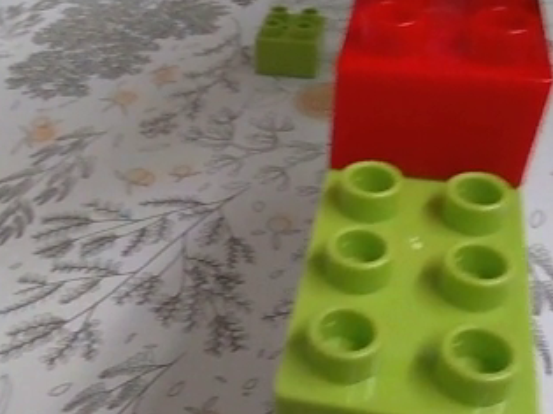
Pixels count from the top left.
1. If this photo were rotated a quarter turn anticlockwise, which part would the red brick at (x=443, y=69) end up in, top or bottom?
top
2. If a radar at the camera scanned the scene, which of the lime green brick at (x=416, y=314) or the single small green brick at (x=292, y=41) would give the shorter echo delay?
the lime green brick
3. Suppose a camera move to centre the red brick at (x=443, y=69) is too small. Which side of centre will the red brick at (x=443, y=69) still be on, right or left?
right
4. If you ran a tape measure from the lens to each object, which of the single small green brick at (x=292, y=41) or the red brick at (x=443, y=69) would give the smaller reading?
the red brick
